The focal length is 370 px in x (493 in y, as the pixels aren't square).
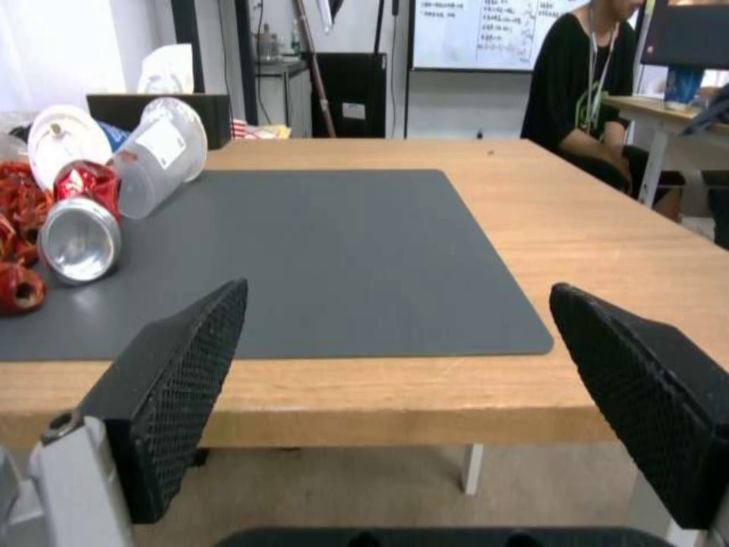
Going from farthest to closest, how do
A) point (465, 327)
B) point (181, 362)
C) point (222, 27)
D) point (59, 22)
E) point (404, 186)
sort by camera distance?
point (222, 27), point (59, 22), point (404, 186), point (465, 327), point (181, 362)

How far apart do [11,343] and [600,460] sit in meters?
1.318

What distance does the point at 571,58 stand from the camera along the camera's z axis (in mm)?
1540

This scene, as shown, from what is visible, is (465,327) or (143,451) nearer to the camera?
(143,451)

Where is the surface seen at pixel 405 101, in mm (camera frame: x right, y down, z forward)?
(262, -900, 2559)

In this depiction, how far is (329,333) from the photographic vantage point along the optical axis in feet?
0.816

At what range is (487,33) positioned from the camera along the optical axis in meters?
2.302

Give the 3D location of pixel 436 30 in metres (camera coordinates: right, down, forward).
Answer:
(0.429, -1.141, 2.285)

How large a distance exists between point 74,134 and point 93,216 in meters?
0.177

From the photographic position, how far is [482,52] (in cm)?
233.7

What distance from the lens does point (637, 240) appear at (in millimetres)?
365

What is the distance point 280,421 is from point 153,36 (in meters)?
0.901

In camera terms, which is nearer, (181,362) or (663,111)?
(181,362)

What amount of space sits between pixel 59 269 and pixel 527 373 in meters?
0.346

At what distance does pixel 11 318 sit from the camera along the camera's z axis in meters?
0.262

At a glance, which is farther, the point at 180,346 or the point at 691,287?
the point at 691,287

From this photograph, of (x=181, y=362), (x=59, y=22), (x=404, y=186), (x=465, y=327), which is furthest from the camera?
(x=59, y=22)

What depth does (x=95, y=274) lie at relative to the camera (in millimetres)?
298

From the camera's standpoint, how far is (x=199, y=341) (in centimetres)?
8.6

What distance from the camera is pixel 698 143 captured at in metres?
1.075

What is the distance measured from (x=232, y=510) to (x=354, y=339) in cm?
92.6

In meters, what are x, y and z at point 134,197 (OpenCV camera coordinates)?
(-0.255, -0.063, 0.398)
